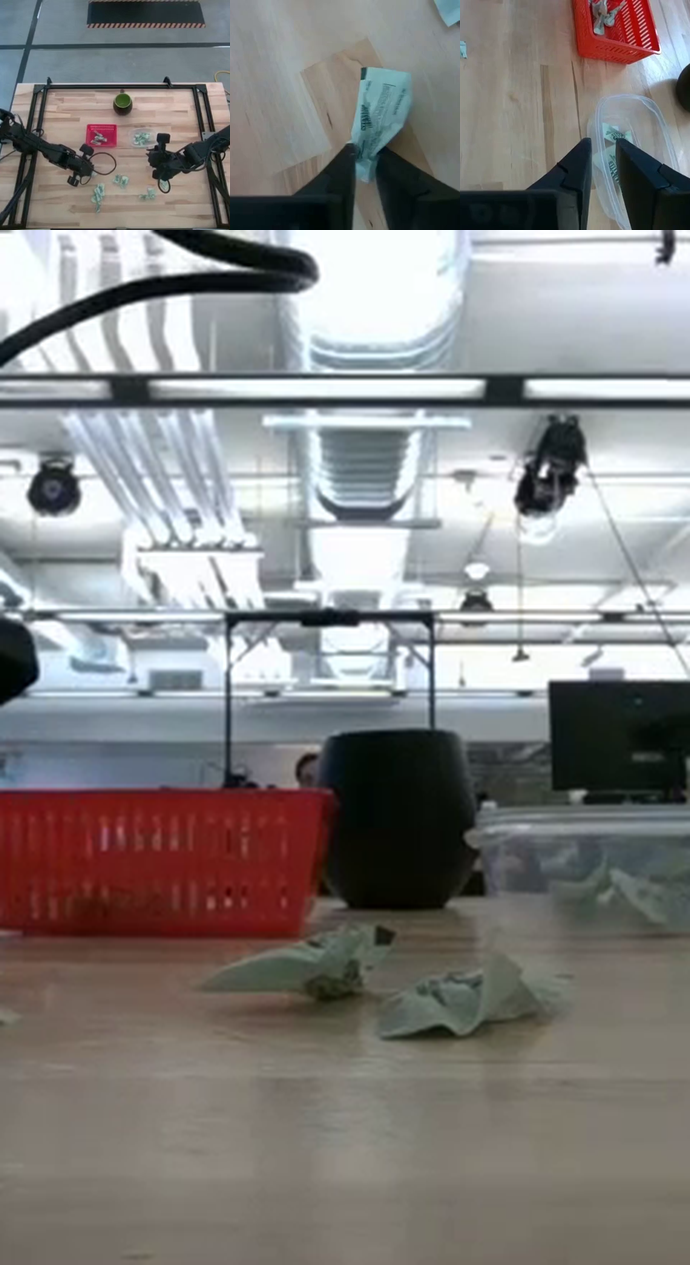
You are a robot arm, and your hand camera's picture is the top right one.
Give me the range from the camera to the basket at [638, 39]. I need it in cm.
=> about 31.3 cm
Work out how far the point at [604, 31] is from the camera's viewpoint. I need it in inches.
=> about 12.1 in
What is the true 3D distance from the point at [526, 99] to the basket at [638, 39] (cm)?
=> about 19.5 cm
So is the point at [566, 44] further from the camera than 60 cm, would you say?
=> nope
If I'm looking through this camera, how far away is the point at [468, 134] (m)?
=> about 0.205 m
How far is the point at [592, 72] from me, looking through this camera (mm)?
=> about 292 mm
